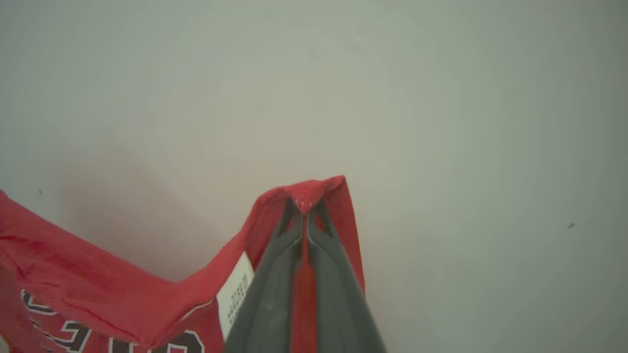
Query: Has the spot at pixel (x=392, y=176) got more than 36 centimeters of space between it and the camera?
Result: Nope.
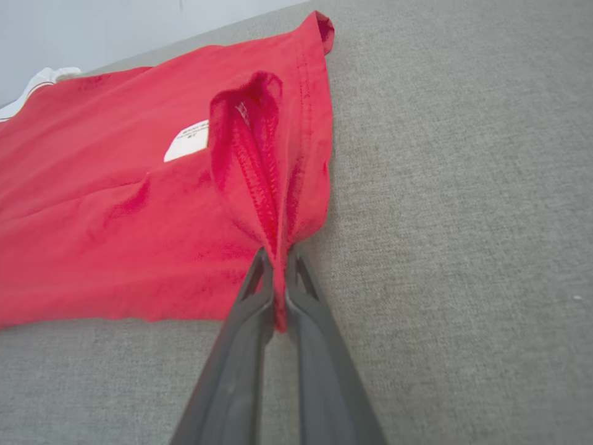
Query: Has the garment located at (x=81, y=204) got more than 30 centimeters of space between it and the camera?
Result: Nope.
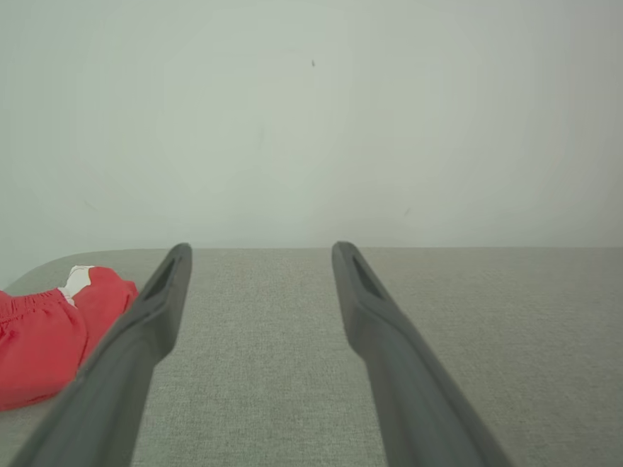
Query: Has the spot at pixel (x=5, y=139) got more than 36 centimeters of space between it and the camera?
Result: Yep.
